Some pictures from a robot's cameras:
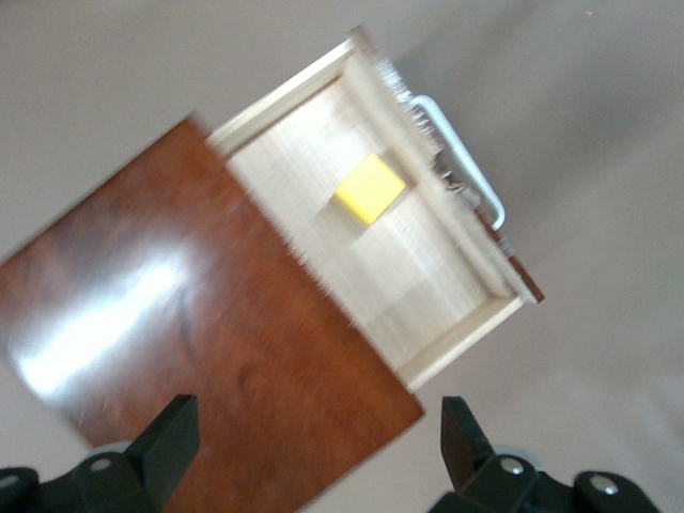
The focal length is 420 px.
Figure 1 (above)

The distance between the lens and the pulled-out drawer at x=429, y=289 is 59cm.
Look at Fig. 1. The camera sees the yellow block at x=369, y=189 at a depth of 51cm.
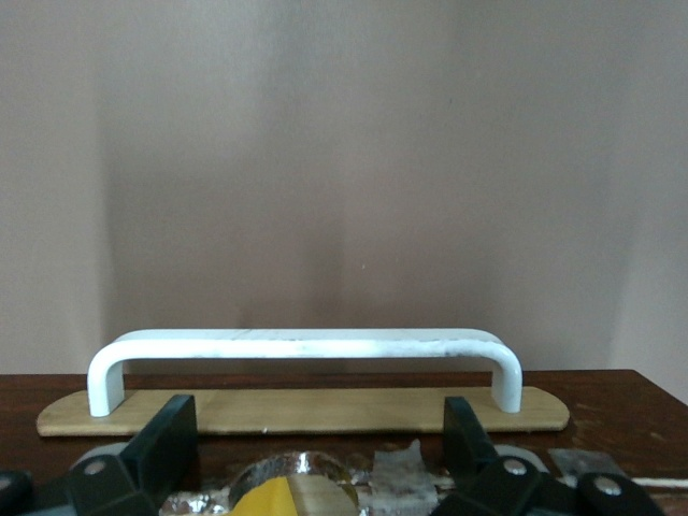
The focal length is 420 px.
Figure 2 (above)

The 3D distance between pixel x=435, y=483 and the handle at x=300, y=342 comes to 7cm.
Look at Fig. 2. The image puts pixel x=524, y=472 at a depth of 10cm.
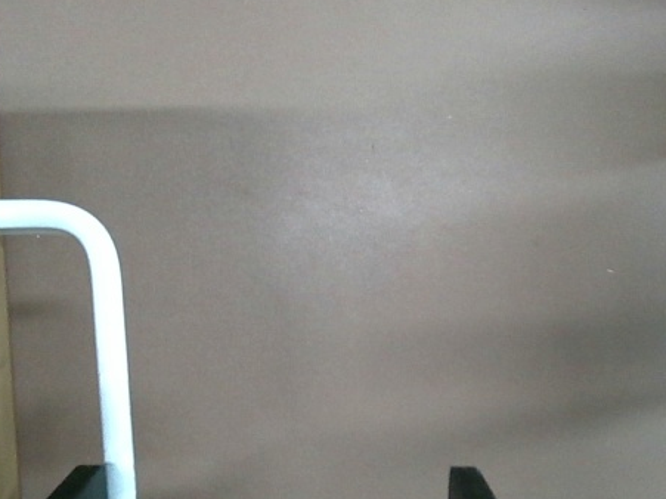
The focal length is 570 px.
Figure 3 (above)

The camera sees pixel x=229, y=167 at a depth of 30cm.
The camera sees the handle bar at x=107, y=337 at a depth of 14cm.
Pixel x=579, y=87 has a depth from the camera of 36cm.
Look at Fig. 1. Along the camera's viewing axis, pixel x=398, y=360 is 60cm out.
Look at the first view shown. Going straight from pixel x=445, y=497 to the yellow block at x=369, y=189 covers 44cm.
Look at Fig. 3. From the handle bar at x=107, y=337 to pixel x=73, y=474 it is 4cm.
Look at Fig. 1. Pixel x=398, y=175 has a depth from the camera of 58cm.
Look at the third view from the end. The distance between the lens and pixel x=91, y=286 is 36cm.
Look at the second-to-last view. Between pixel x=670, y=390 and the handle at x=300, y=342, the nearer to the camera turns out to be the handle at x=300, y=342.
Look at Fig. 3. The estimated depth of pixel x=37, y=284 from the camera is 27cm.
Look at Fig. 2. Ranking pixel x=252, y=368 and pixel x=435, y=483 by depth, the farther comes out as pixel x=252, y=368.
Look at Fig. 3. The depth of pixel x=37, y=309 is 27cm.
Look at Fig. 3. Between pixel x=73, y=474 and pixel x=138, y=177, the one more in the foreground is pixel x=73, y=474.
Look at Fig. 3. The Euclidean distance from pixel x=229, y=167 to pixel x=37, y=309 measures 12cm.
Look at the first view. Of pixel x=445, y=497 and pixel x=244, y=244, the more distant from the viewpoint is pixel x=244, y=244.
